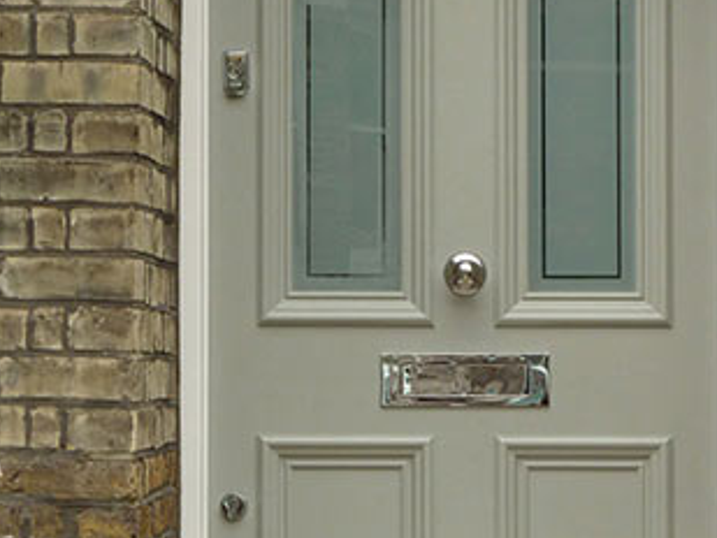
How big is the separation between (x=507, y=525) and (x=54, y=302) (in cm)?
112

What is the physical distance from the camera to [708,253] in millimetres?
4785

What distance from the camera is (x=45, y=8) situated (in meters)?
4.44

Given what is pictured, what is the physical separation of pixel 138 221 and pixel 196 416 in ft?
1.82

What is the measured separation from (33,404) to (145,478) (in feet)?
0.90

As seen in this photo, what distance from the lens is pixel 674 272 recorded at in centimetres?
478

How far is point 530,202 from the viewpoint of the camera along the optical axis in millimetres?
4801

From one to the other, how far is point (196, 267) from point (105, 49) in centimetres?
59

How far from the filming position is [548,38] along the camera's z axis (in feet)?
15.8

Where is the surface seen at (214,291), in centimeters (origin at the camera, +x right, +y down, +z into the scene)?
(-32, 5, 483)

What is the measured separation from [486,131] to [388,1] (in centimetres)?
36

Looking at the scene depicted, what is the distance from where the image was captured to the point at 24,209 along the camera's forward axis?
4451 millimetres

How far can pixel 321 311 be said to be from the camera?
4.81 meters

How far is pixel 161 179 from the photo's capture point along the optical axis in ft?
15.2

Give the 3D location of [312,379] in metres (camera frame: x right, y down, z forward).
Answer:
(-0.10, 0.24, 4.81)

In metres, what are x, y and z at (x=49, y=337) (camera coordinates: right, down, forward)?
(-0.63, 0.14, 4.43)

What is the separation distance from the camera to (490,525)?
4786 mm

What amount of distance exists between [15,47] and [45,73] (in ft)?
0.27
